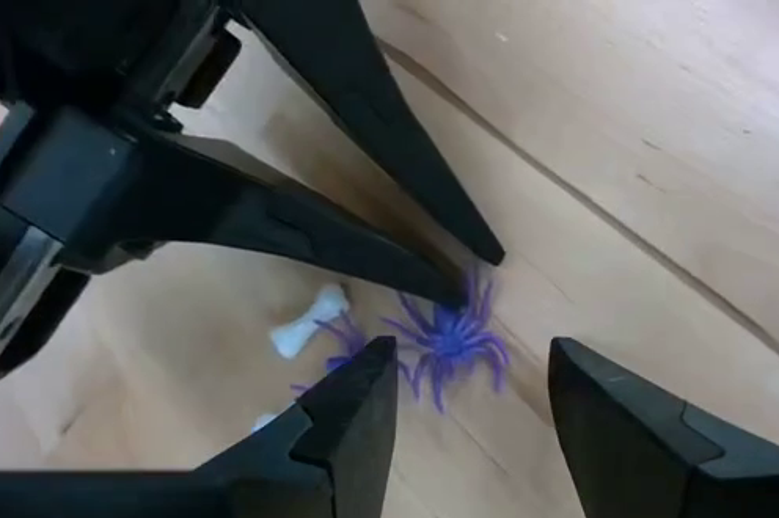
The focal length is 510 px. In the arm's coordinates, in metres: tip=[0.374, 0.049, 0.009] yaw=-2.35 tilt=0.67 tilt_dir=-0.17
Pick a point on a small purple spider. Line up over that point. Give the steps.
Small purple spider: at (448, 339)
Going straight down, the gripper lands at: (504, 366)
Gap right in the picture: about -0.014 m
Gap up in the picture: about 0.006 m
Picture right, in the arm's axes = (cos(yaw), sin(yaw)) = (cos(-2.35), sin(-2.35)) = (-0.703, -0.711)
Picture up, in the arm's axes = (-sin(yaw), cos(yaw)) = (0.711, -0.703)
Move = gap right * picture right + gap up * picture up = -0.014 * (-0.703, -0.711) + 0.006 * (0.711, -0.703) = (0.014, 0.006) m
Goal = tip + move = (0.374, 0.049) + (0.014, 0.006) = (0.388, 0.055) m
Length of the move = sqrt(0.014^2 + 0.006^2) = 0.015 m
Lined up already (within 0.02 m)? 0.015 < 0.02, so yes
